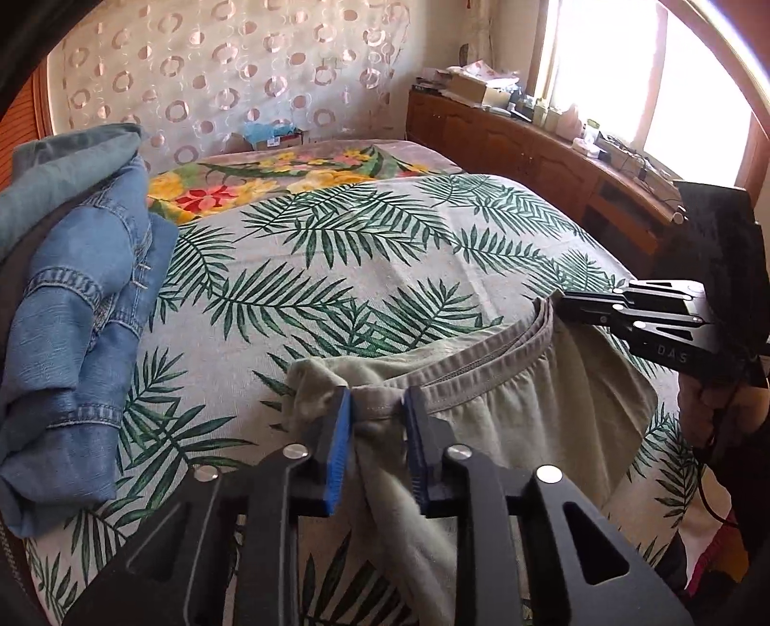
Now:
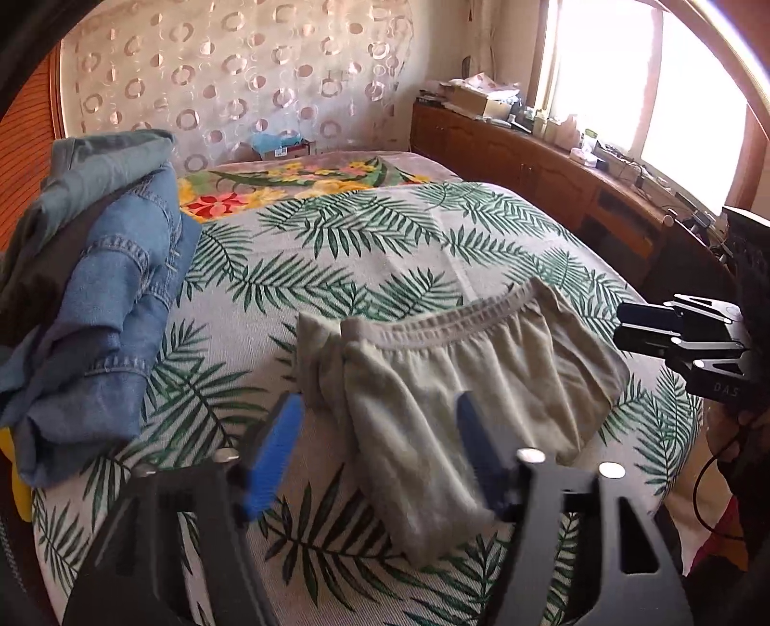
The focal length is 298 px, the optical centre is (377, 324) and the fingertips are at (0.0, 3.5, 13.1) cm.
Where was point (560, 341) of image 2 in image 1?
[593, 371]
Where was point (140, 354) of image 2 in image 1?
[106, 399]
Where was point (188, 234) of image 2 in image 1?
[162, 241]
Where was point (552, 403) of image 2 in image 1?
[585, 448]
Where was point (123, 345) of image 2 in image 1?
[83, 396]
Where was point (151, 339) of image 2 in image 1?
[118, 379]
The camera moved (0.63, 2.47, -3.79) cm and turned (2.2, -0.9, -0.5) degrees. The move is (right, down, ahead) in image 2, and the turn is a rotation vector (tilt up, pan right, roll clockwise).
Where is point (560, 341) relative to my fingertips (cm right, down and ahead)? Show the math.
Same point in image 1: (593, 371)
Lens distortion: too large to triangulate
Depth by eye ~ 18.7 cm
Right of the camera ~ 13.3 cm
Down from the camera ~ 1.2 cm
Offset = (right, down, depth) - fingertips = (13.3, 1.2, 18.7) - (0.0, 3.5, 13.1) = (13.3, -2.3, 5.6) cm
Would the fingertips close on that exact spot? no
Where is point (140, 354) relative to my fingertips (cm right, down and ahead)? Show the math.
Same point in image 1: (106, 399)
Lens distortion: too large to triangulate
Depth by eye ~ 14.4 cm
Right of the camera ~ -15.0 cm
Down from the camera ~ 1.9 cm
Offset = (right, down, depth) - fingertips = (-15.0, 1.9, 14.4) - (0.0, 3.5, 13.1) = (-15.0, -1.6, 1.3) cm
Would the fingertips close on that exact spot? no
